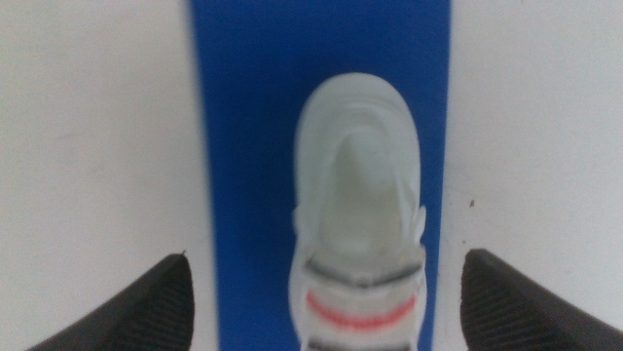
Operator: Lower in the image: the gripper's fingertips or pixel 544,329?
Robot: Pixel 544,329 is lower in the image.
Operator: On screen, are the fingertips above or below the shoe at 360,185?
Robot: The fingertips appear below the shoe at 360,185 in the frame.
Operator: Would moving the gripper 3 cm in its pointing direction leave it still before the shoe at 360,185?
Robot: Yep
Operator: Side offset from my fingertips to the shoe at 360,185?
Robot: For the shoe at 360,185: 1.4 cm right.
